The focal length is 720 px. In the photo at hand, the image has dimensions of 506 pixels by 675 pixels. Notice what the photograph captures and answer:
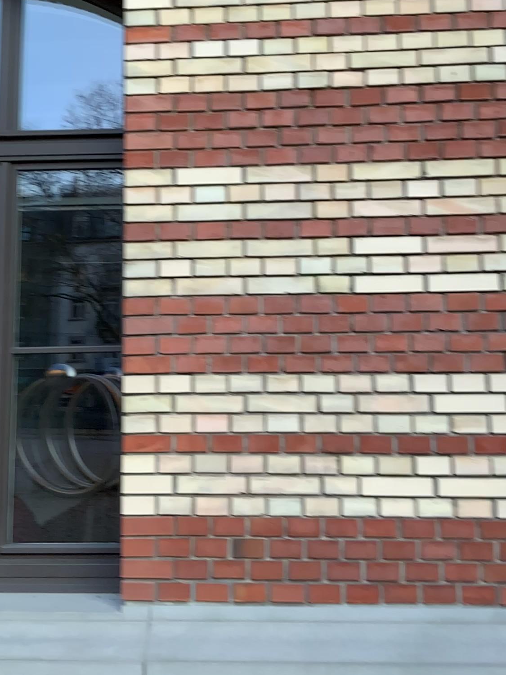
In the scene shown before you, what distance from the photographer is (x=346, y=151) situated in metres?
2.63

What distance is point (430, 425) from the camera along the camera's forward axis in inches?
101

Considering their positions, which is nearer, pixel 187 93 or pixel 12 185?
pixel 187 93

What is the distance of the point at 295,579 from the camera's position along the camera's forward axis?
2.55 m

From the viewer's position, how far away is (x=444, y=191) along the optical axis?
261 cm

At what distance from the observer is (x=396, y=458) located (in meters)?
2.56

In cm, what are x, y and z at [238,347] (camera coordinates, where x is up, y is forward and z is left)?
(-3, 261, 5)

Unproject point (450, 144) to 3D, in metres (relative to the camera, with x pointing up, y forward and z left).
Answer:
(0.71, 2.61, -0.73)

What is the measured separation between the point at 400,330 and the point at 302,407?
0.45 m

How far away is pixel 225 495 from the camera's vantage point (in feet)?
8.45

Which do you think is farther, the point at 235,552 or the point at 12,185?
the point at 12,185

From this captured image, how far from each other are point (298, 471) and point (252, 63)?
5.01 ft

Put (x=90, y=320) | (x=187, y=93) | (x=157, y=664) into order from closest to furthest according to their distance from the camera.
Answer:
(x=157, y=664) → (x=187, y=93) → (x=90, y=320)

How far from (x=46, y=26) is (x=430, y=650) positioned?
12.0ft

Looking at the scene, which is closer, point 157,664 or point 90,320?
point 157,664

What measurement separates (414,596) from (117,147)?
2.05 m

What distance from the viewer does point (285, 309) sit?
2.61m

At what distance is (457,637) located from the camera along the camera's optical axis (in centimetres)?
245

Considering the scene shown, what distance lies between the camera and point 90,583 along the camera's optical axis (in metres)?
2.75

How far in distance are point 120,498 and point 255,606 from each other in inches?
23.6

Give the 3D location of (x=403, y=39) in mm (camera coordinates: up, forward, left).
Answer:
(1124, 2646, -571)

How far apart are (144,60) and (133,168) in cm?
42

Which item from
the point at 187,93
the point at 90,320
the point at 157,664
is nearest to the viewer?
the point at 157,664
